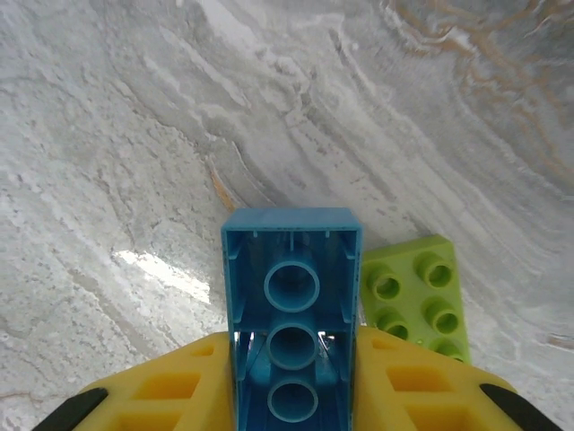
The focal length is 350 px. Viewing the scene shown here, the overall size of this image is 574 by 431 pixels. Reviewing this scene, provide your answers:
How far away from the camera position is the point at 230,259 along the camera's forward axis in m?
0.078

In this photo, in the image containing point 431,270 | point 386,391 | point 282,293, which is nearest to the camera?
point 386,391

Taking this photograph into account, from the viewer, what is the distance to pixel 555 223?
0.382 ft

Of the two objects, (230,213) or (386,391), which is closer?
(386,391)

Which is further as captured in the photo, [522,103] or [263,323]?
[522,103]

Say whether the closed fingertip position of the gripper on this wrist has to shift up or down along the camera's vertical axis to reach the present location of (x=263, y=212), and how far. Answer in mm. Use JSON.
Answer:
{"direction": "up", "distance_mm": 36}

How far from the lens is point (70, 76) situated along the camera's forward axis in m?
0.105

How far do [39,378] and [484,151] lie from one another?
173 mm

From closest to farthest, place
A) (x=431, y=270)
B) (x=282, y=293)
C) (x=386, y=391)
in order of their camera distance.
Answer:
(x=386, y=391), (x=282, y=293), (x=431, y=270)

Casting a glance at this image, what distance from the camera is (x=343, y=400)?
0.283 feet

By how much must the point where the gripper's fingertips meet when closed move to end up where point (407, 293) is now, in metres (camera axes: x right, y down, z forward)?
(0.036, -0.011, 0.017)

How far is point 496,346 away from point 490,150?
0.070 meters

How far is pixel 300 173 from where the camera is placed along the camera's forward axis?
11.2 cm

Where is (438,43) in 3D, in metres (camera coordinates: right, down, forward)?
(0.045, -0.052, 0.105)

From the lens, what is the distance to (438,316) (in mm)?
108

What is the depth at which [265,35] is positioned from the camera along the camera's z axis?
104 millimetres

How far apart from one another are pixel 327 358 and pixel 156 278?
0.064m

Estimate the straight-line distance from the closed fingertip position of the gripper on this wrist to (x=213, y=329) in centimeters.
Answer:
4.1

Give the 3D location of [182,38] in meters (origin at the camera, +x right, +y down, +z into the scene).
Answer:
(-0.032, -0.053, 0.103)

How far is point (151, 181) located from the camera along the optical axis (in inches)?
4.41

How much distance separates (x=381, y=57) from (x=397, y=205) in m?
0.046

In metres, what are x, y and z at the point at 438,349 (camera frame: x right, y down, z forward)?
(0.049, 0.044, 0.115)

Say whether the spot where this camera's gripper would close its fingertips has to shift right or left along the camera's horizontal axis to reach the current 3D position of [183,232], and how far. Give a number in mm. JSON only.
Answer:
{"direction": "left", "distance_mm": 36}

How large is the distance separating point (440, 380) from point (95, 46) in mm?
125

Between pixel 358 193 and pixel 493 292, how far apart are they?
6.0 cm

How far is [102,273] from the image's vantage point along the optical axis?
0.118 meters

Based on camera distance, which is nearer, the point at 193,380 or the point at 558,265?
the point at 193,380
